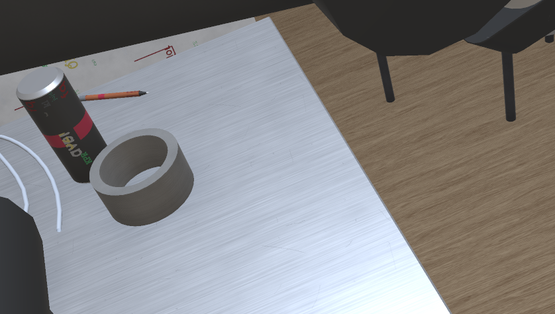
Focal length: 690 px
Q1. Say the depth of the pen near (x=112, y=96). In centimetres, please. Round it. Reply in plain English.
A1. Around 90 cm.

Q2. Depth ordering question: the surface at (x=352, y=67) in front of the surface at (x=246, y=276) relative to the camera?
A2. no

Q3. Depth estimate for the surface at (x=381, y=211), please. In centimetres, please. Round it. Reply in plain English.
A3. Its depth is about 64 cm.

Q4. Work out which of the surface at (x=467, y=47) and the can near (x=61, y=119) is closer to the camera. Reply in plain English.
A4. The can near (x=61, y=119) is nearer.

Q5. Report the point-to-point distance between the surface at (x=440, y=46) and the can near (x=61, y=119). In centimetres, please. Round it. Reply in plain English.
A5. It comes to 51 cm.

